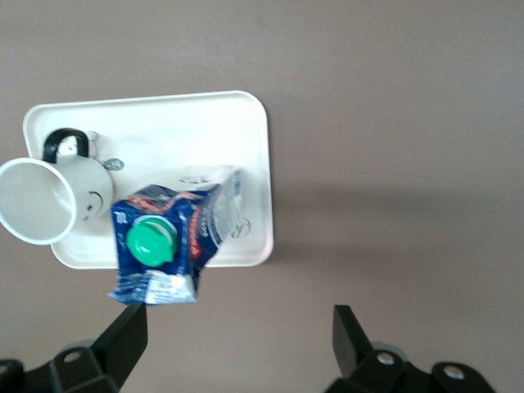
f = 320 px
The cup is fixed in place; which horizontal direction should the green cap at pixel (151, 237) be shifted to reach it? left
To get the cup over to the green cap at pixel (151, 237), would it have to move closer to the camera or farther from the camera? closer
Left or right: which way does the tray at pixel (150, 137) travel to reach the cup in this shot? left
